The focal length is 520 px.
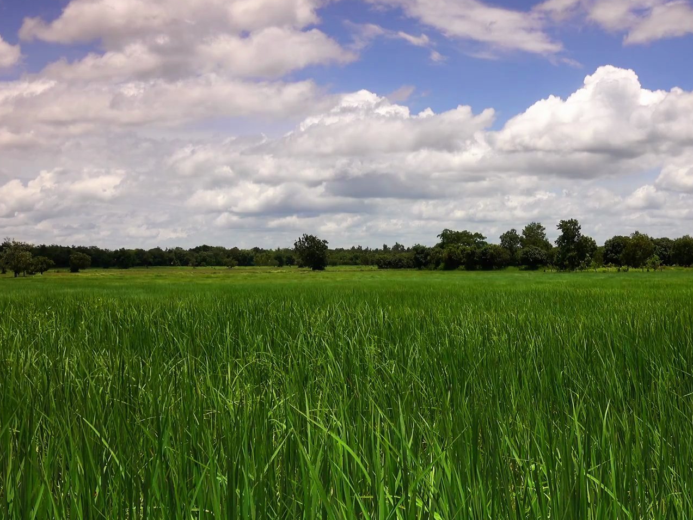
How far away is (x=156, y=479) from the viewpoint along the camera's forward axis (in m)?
2.15

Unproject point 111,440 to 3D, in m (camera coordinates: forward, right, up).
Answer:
(2.81, -1.17, -0.92)

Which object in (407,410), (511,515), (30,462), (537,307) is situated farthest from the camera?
(537,307)

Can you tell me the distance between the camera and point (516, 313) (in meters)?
7.47

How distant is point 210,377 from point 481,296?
10.1 metres

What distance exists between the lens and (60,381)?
4052mm

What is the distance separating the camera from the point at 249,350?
504 centimetres

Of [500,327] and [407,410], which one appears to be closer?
[407,410]

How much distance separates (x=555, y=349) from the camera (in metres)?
4.33

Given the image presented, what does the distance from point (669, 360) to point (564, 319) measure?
8.82ft

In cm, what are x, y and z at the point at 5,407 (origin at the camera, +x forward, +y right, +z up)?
(344, -204, -90)

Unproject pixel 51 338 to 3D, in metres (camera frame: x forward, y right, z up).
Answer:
(6.41, -3.31, -0.90)

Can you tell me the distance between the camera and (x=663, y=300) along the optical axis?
1034cm

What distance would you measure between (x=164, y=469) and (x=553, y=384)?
107 inches

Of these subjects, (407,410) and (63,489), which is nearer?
(63,489)

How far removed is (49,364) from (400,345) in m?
3.01

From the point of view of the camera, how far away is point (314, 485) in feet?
5.74

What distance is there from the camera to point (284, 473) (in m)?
2.16

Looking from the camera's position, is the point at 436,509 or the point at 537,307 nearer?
the point at 436,509

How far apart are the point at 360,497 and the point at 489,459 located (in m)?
0.63

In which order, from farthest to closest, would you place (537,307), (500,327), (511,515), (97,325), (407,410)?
(537,307)
(97,325)
(500,327)
(407,410)
(511,515)

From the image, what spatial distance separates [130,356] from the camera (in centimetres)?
506

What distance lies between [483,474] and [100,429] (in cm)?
201
